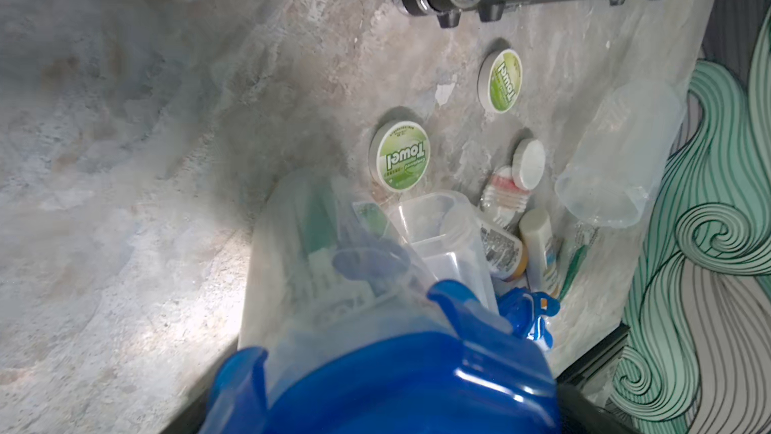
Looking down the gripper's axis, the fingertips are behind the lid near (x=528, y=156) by 23.9cm.
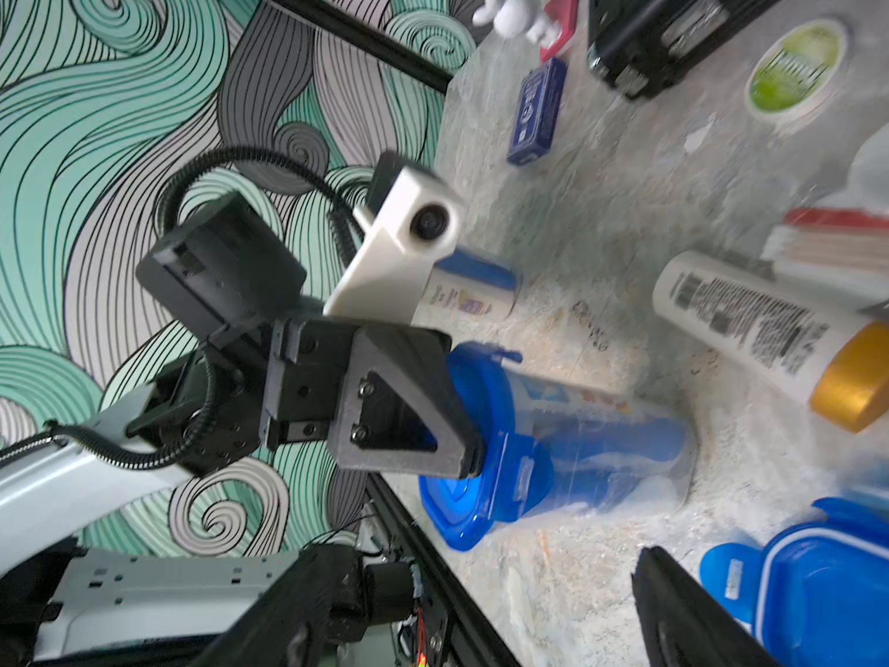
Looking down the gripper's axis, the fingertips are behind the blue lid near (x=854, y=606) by 3.7cm.
